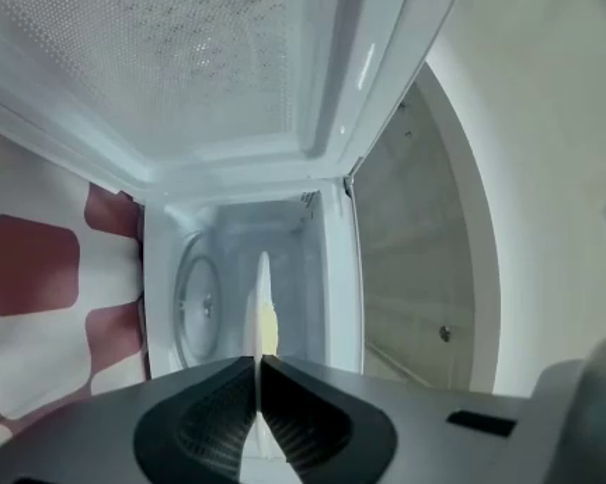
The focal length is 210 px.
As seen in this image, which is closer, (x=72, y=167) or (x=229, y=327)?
(x=72, y=167)

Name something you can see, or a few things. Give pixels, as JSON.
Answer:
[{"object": "plate", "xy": [263, 293]}]

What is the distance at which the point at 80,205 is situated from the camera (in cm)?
12.3

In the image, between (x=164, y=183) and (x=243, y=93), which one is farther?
(x=164, y=183)

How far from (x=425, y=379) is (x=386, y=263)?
97.91 inches

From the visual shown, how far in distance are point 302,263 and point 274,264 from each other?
0.06 meters

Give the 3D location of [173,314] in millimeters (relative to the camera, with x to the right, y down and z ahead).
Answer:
(-140, 82, 196)

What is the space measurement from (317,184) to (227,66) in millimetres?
150

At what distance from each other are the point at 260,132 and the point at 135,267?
0.21 m

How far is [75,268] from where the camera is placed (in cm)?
11.4

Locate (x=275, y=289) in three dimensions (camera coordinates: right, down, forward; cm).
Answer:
(-5.8, 10.6, 45.8)

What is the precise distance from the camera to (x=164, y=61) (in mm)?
68

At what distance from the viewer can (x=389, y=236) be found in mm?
4645

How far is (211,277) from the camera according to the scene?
339 millimetres

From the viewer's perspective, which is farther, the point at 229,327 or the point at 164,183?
the point at 229,327

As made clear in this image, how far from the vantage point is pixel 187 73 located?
8.0cm

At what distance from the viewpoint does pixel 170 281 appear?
0.20 m

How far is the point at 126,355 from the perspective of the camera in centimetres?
16.2
